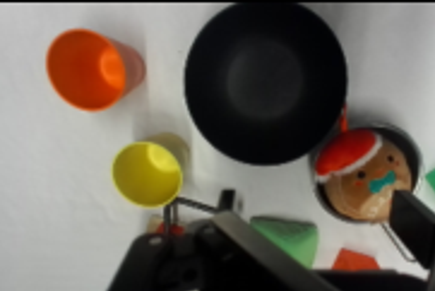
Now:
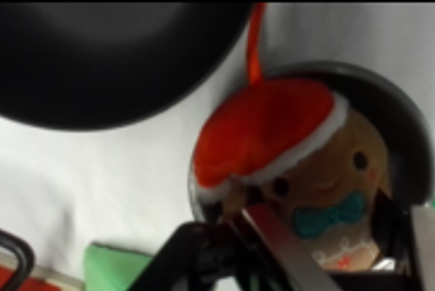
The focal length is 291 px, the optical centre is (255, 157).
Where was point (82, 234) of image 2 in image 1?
[247, 212]
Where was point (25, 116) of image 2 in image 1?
[254, 162]
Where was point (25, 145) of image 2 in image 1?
[221, 172]
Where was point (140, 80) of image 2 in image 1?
[281, 138]
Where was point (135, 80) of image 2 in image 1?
[279, 138]
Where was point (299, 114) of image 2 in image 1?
[359, 148]
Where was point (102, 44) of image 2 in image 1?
[258, 122]
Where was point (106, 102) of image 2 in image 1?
[274, 151]
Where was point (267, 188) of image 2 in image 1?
[353, 175]
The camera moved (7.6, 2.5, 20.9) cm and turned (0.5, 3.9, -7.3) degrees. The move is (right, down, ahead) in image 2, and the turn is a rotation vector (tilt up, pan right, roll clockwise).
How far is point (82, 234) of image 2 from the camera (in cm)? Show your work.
Match in image 1: (247, 212)
Lens distortion: small
With the camera's turn undone = (247, 212) rotated by (-0.5, -3.9, 7.3) degrees = (220, 212)
Parallax in x = 220 - 82 = 138 px
Pixels from centre = 220 - 255 = -35 px
Depth = (focal length × move right - pixels from centre × move ahead) / parallax = (291 × 7.6 - (-35) × 20.9) / 138 = (2211.6 - (-731.5)) / 138 = 2943.1 / 138 = 21.3 cm
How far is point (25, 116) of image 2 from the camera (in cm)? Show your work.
Match in image 1: (254, 162)
Lens distortion: small
With the camera's turn undone = (254, 162) rotated by (-0.5, -3.9, 7.3) degrees = (233, 163)
Parallax in x = 233 - 25 = 208 px
Pixels from centre = 233 - 255 = -22 px
Depth = (focal length × move right - pixels from centre × move ahead) / parallax = (291 × 7.6 - (-22) × 20.9) / 208 = (2211.6 - (-459.8)) / 208 = 2671.4 / 208 = 12.8 cm
